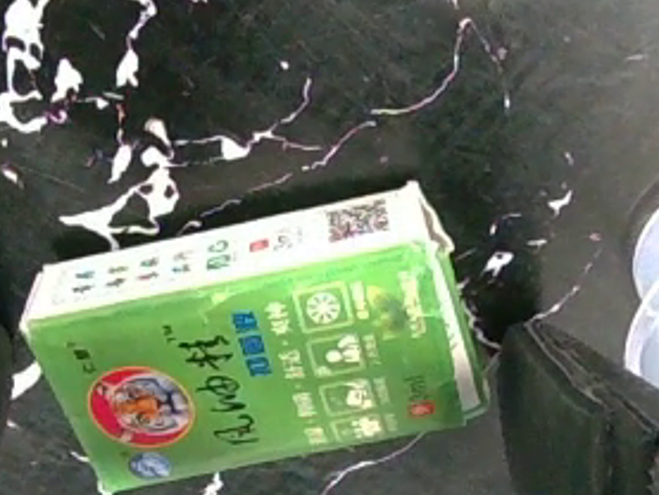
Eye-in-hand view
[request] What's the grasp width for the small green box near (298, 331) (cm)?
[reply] 3.5 centimeters.
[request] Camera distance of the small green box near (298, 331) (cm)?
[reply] 12.5 centimeters.
